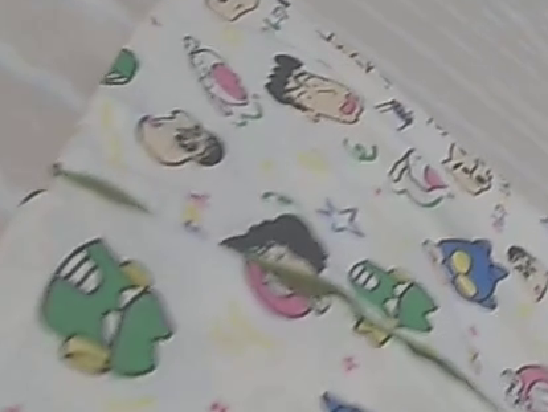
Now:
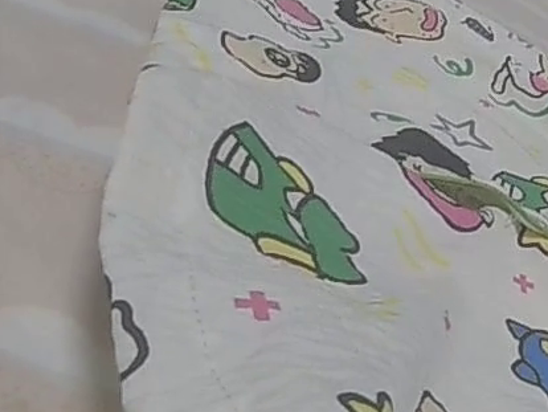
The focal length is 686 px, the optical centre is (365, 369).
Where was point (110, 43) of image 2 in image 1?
[53, 105]
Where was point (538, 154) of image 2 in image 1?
[408, 245]
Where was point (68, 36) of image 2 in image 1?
[20, 97]
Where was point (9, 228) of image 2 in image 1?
out of view
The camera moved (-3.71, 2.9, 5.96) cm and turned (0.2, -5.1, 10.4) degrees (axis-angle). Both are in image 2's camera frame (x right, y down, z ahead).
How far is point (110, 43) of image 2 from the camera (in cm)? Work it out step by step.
Match in image 1: (53, 105)
Lens distortion: too large to triangulate
Depth by eye ≈ 22.7 cm
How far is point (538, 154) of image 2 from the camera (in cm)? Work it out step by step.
Match in image 1: (408, 245)
Lens distortion: too large to triangulate
Depth by eye ≈ 30.7 cm
